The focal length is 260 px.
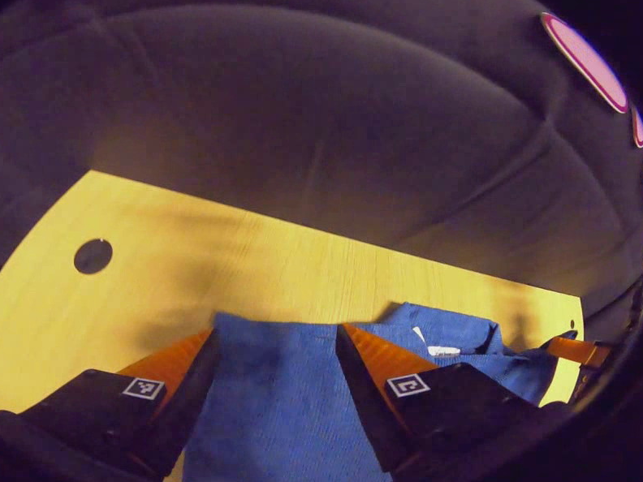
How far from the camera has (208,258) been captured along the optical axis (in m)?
0.285

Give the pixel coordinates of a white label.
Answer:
[442,350]

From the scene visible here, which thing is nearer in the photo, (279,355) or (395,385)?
(395,385)

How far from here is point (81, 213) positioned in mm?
254

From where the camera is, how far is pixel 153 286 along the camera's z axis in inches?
9.73

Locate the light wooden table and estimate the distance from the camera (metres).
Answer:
[260, 264], 0.299 metres

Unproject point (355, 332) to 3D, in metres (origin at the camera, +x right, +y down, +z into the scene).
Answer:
(0.023, 0.064, 0.152)

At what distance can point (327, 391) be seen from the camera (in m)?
0.222

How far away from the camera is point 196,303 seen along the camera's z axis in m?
0.254

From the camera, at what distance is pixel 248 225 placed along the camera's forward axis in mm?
322

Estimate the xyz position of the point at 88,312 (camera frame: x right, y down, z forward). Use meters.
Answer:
(-0.259, 0.099, 0.196)

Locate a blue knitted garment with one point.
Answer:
(276,410)

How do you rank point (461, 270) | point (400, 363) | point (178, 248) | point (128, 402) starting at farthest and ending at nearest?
1. point (461, 270)
2. point (178, 248)
3. point (400, 363)
4. point (128, 402)

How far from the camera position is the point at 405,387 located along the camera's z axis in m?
0.079

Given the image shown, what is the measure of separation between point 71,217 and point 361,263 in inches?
16.77

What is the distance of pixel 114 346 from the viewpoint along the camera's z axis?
188 millimetres

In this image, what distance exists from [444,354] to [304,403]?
7.31 inches

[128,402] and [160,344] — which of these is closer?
[128,402]

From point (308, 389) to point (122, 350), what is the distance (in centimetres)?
19.9
